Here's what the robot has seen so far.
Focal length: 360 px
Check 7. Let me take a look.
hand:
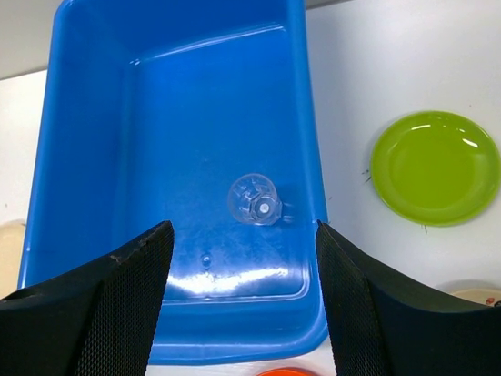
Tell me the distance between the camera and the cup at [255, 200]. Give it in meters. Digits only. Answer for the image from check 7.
0.472

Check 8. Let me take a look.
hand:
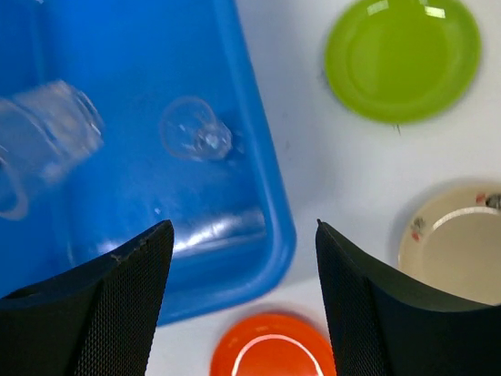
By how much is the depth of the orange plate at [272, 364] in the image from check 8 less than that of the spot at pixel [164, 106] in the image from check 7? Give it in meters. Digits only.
0.221

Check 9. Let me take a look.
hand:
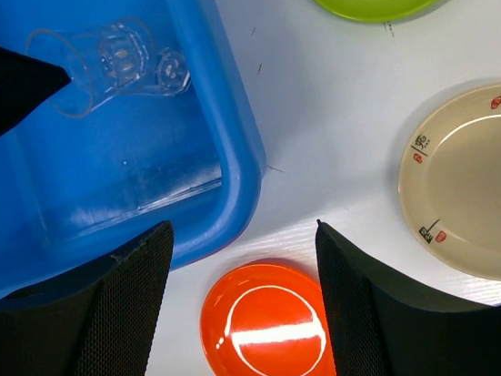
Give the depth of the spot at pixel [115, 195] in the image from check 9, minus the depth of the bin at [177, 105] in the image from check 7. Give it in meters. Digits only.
-0.195

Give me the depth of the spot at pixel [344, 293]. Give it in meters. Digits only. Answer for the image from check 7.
0.100

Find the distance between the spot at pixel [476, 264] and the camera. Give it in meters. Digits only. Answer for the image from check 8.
0.336

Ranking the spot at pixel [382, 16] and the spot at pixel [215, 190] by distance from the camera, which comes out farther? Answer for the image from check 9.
spot at pixel [215, 190]

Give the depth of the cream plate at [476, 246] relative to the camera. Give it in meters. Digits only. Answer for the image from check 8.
0.337

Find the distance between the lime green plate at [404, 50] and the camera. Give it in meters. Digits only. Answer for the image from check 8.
0.368

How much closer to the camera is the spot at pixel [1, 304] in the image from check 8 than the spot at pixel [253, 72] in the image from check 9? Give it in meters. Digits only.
0.277

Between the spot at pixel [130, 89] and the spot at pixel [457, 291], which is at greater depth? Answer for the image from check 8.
spot at pixel [130, 89]

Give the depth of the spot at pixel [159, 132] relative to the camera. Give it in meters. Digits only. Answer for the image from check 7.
0.600

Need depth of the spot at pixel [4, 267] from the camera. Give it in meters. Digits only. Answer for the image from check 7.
0.629

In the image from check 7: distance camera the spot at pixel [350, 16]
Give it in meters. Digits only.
0.551

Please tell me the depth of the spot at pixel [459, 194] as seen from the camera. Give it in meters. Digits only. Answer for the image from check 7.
0.432

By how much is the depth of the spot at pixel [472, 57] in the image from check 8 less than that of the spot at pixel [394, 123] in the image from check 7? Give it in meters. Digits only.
0.128

